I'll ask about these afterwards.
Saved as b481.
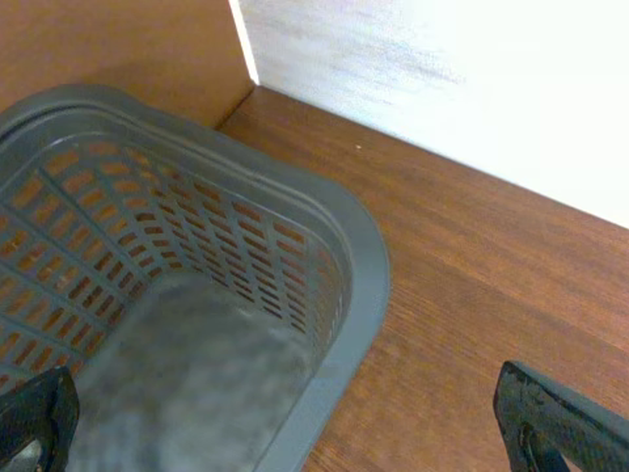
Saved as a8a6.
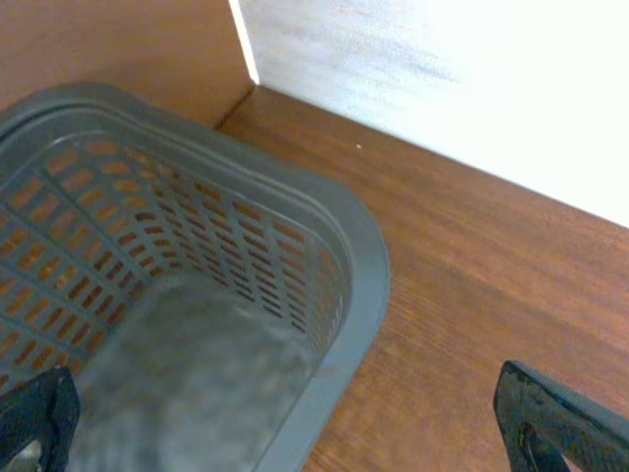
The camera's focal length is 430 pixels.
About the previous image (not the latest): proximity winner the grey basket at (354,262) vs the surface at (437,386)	the grey basket at (354,262)
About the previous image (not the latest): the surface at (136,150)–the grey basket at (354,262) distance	0.19 meters
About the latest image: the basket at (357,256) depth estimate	0.22 meters
